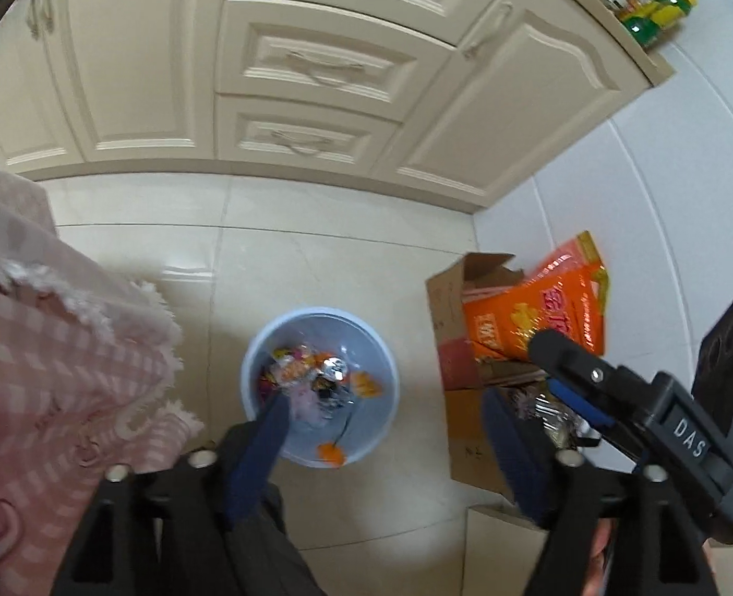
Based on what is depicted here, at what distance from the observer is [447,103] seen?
574mm

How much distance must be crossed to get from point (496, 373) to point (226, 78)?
883mm

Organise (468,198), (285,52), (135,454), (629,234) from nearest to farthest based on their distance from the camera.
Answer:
(135,454) < (285,52) < (629,234) < (468,198)

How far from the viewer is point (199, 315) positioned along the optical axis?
676mm

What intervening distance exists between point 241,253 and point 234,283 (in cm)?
8.0

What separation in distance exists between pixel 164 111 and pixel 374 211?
25.46 inches

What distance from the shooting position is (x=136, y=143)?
57.2 cm

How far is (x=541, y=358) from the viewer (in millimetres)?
124

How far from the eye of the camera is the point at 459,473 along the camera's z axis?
29.21 inches

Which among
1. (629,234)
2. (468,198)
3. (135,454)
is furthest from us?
(468,198)

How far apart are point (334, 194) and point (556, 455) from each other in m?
0.905

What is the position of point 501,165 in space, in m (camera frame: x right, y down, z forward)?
(0.362, -0.366, 0.767)

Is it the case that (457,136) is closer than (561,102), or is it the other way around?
(561,102)

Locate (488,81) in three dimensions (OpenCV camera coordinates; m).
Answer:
(0.235, -0.438, 0.503)

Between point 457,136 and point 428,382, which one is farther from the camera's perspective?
point 428,382

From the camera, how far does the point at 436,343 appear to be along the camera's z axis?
33.91 inches

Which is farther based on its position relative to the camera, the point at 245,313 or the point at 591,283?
the point at 245,313

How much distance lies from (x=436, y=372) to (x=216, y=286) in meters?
0.614

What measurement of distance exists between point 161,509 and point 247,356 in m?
0.406

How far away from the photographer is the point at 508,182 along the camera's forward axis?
83.8cm

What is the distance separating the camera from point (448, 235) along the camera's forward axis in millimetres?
1006

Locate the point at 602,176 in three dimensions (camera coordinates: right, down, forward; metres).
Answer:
(0.545, -0.294, 0.562)

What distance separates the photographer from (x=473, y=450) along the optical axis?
0.698 m
